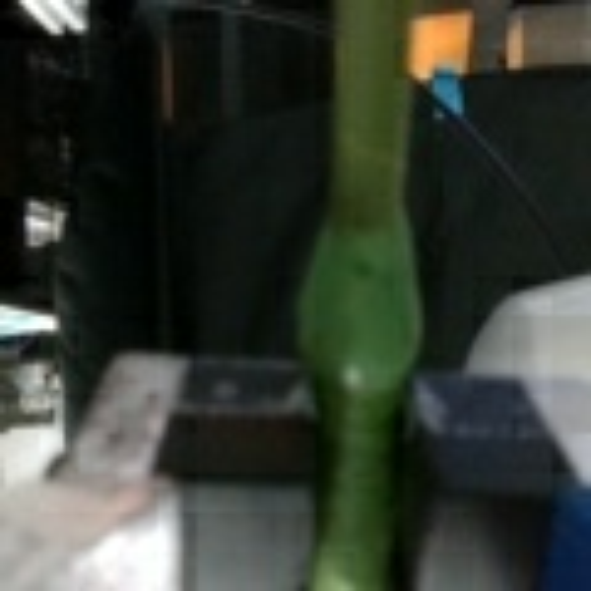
From where the picture was taken, point <224, 125> is about 1115 mm away.
By my estimate, point <135, 71> is 1092 mm from the camera.
Point <283, 307> is at a depth of 1088 mm.
From the lens, point <253, 268> is about 1099 mm away.
The distance from the camera to point <475, 293> is 1046 mm.
The direct distance between point <283, 307> and point <135, 71> works out to 404 mm.
